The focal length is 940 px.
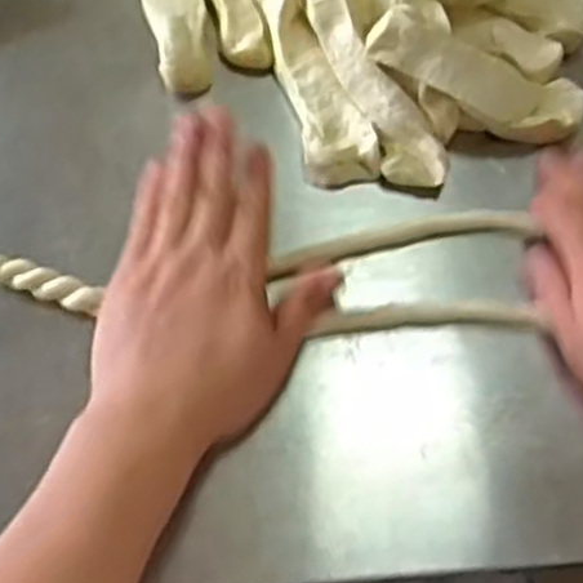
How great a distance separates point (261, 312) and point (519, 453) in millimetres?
158

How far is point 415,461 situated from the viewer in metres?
0.506

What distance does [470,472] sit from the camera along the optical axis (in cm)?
50.4

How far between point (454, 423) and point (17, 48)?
365 millimetres

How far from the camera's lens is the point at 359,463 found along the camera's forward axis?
1.671 feet

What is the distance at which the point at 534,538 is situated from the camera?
495 mm

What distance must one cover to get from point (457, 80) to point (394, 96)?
3.9cm

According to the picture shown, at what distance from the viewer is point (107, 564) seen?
43.4cm

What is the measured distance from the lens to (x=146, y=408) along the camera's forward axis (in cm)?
46.1

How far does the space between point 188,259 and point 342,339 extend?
96mm

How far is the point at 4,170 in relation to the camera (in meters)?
0.573

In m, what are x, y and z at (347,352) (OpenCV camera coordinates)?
(0.031, 0.033, 0.523)

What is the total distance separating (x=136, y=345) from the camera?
0.490 metres

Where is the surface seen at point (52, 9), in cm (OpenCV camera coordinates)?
(-15.9, -18.8, 62.2)

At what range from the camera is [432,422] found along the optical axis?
1.669 ft

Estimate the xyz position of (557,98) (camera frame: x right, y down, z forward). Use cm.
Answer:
(16.4, -11.9, 56.5)

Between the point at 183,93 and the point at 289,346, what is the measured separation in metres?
0.194
